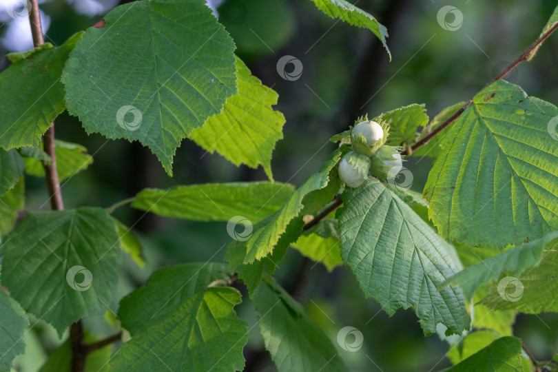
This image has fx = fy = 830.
Where along the depth axis is the young nut at <354, 169>, counting from the camera (inches)?
Answer:
15.4 inches
The dark green leaf at <399, 257> — depth (inches)?
Answer:
15.8 inches
How far into the scene is the thin stem at <52, 171>, counting from the camera (inches)?
Answer:
19.2 inches
Which object, the spot at <497, 213> or the brown twig at <102, 343>, has more distance to the camera?
Answer:
The brown twig at <102, 343>
Which is more close to camera, the spot at <464, 211> or the green leaf at <215, 200>?
Answer:
The spot at <464, 211>
